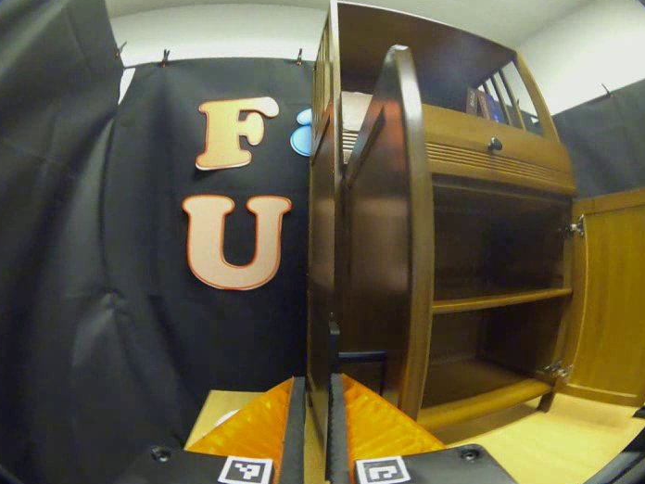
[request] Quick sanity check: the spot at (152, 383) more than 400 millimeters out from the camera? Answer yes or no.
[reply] yes
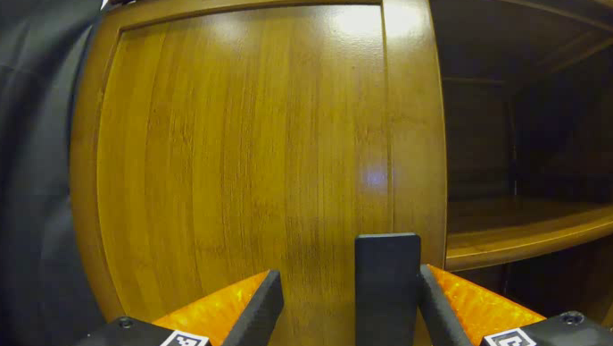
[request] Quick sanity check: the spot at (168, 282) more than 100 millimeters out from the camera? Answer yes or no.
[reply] yes
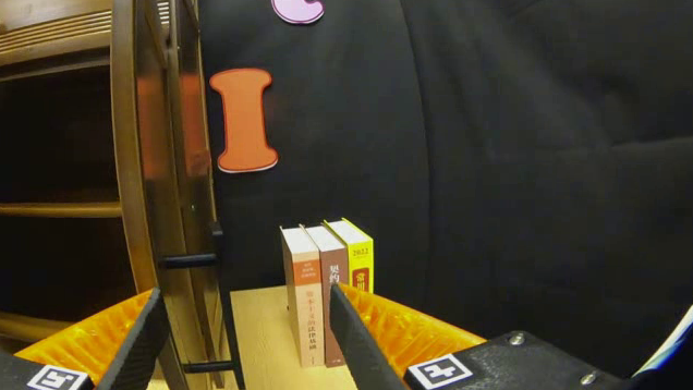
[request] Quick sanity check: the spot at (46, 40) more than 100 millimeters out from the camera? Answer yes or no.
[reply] yes
